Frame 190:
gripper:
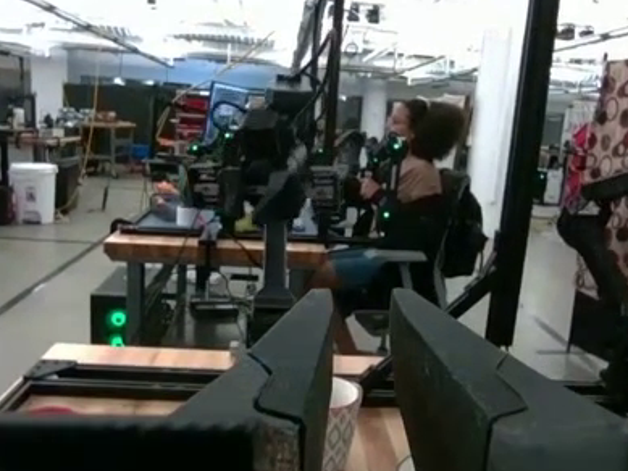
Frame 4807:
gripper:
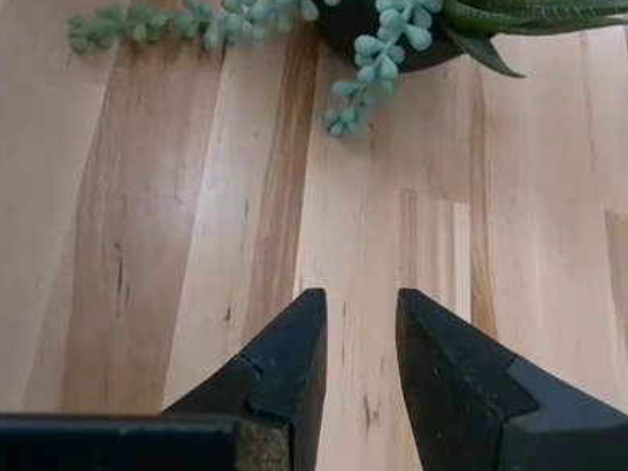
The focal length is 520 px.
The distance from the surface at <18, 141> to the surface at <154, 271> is 7 cm.
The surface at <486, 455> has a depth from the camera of 6 cm.
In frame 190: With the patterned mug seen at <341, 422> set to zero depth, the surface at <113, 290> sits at 174 cm.
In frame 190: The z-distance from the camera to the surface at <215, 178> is 63 cm.
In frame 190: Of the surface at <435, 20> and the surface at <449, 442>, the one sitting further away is the surface at <435, 20>.
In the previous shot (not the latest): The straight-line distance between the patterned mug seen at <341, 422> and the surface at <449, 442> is 60 cm.
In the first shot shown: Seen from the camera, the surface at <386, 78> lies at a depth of 487 cm.
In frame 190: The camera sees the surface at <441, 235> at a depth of 220 cm.
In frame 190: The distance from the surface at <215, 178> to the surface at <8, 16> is 577 cm.
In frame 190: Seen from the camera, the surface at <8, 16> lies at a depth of 514 cm.
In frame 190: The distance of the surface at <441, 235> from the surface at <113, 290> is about 148 cm.
